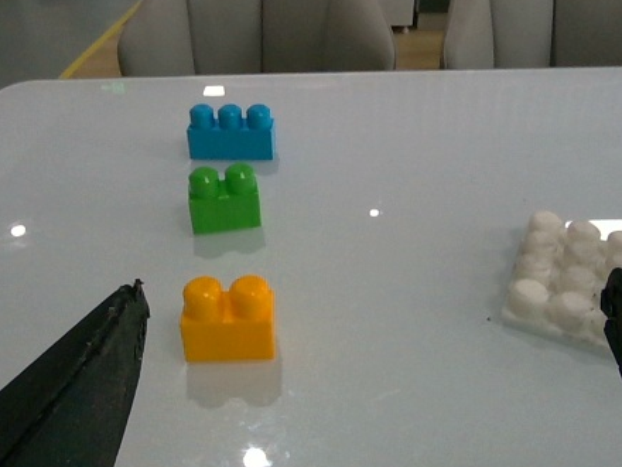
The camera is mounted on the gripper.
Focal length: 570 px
In the camera picture, the vertical way to aim at the block @ [225, 324] is down.
Measured against the claw, the block @ [225, 324] lies left.
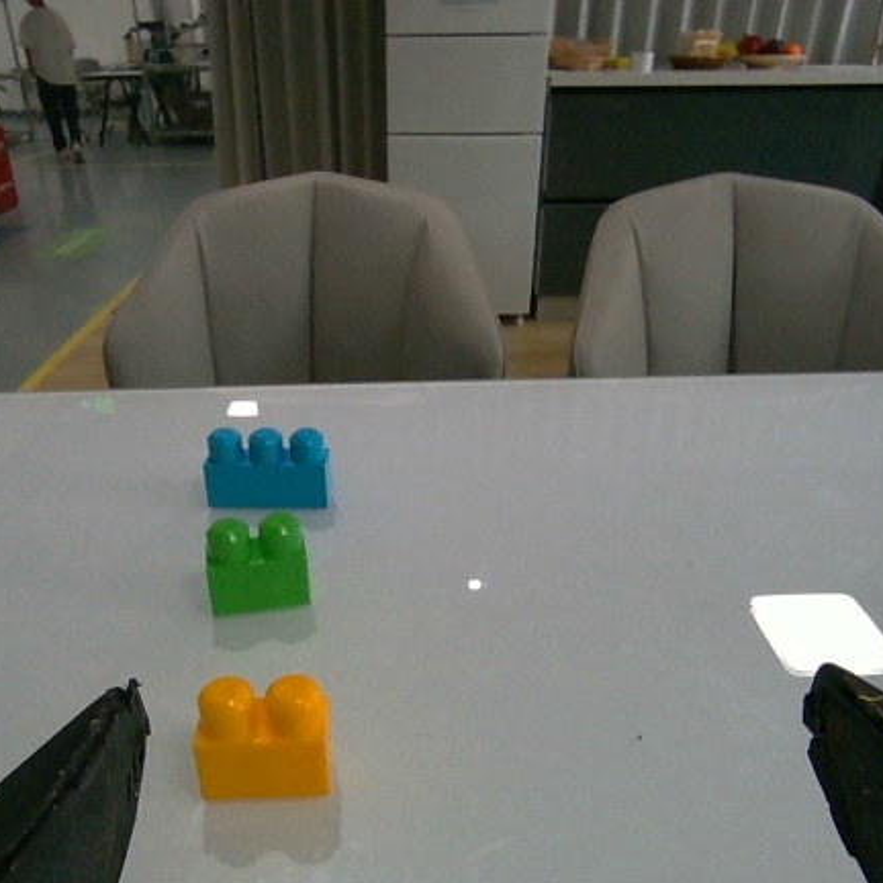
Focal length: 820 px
In the camera picture, the vertical way to aim at the block @ [260, 747] is down.
Measured against the claw, the block @ [260, 747] lies left.
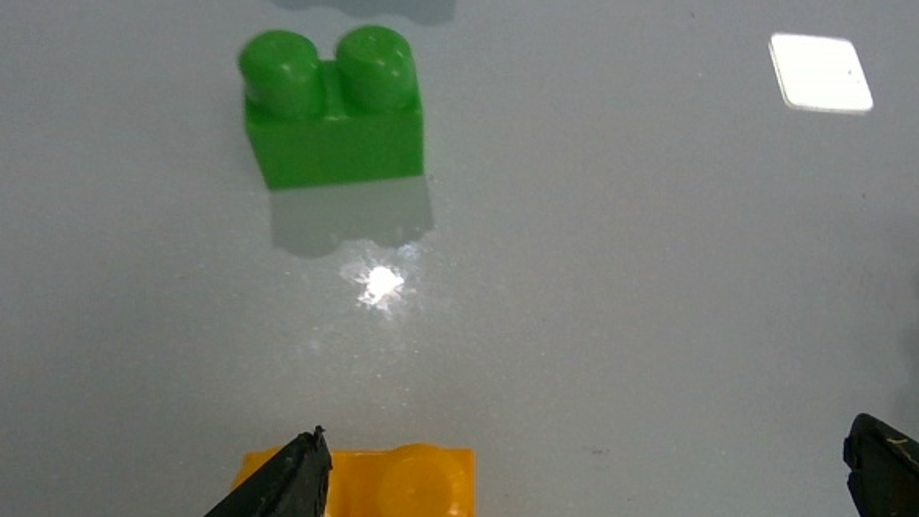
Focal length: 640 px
In the camera picture, the vertical way to aim at the yellow block is down.
Measured against the claw, the yellow block lies left.
